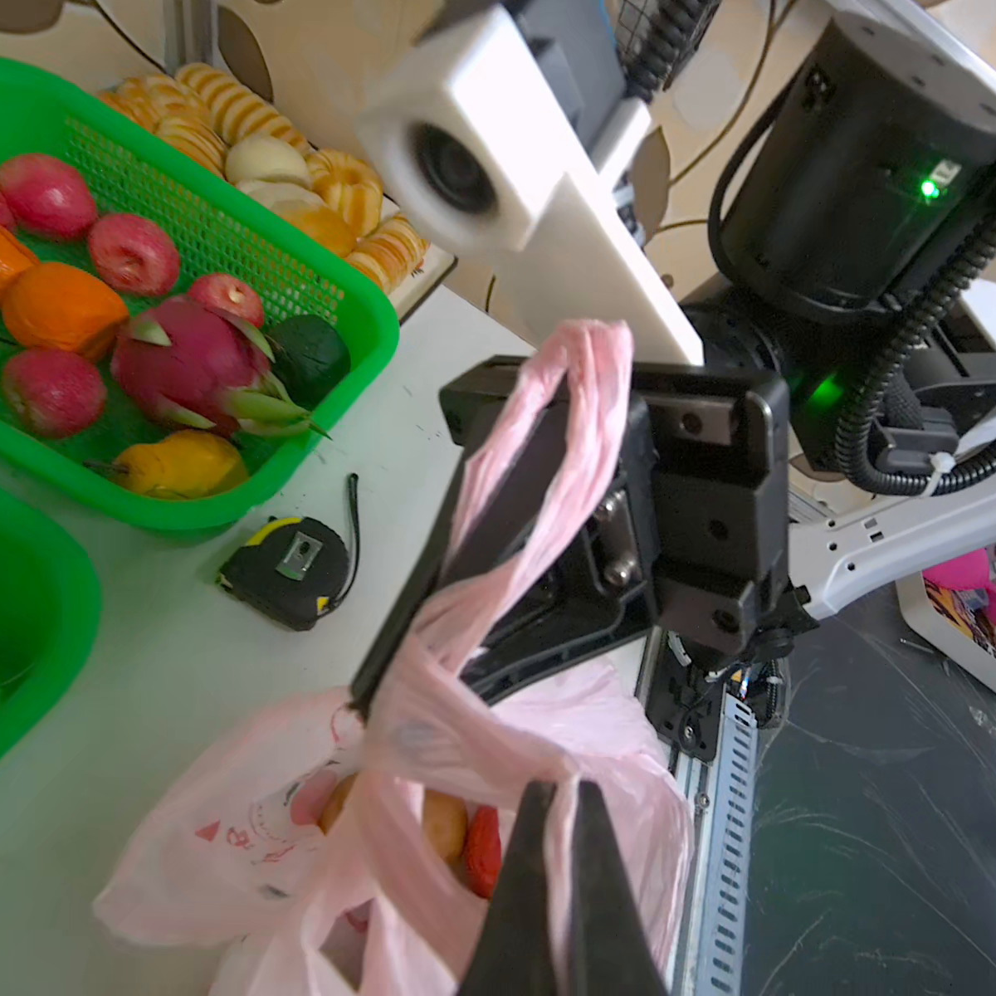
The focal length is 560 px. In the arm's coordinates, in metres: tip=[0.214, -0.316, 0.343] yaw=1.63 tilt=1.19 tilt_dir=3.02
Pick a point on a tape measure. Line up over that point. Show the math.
Tape measure: pixel (292, 572)
Where the gripper would land: (328, 939)
Error right in the picture: about -0.075 m
Error up in the picture: about 0.190 m
Picture right, in the arm's axes = (cos(yaw), sin(yaw)) = (cos(1.63), sin(1.63)) = (-0.059, 0.998)
Picture up, in the arm's axes = (-sin(yaw), cos(yaw)) = (-0.998, -0.059)
Move = error right * picture right + error up * picture up = -0.075 * (-0.059, 0.998) + 0.190 * (-0.998, -0.059) = (-0.185, -0.086) m
Goal = tip + move = (0.214, -0.316) + (-0.185, -0.086) = (0.029, -0.402) m
Distance to move = sqrt((-0.185)^2 + (-0.086)^2) = 0.204 m
Already lined up (within 0.02 m)? 0.204 >= 0.02, so no
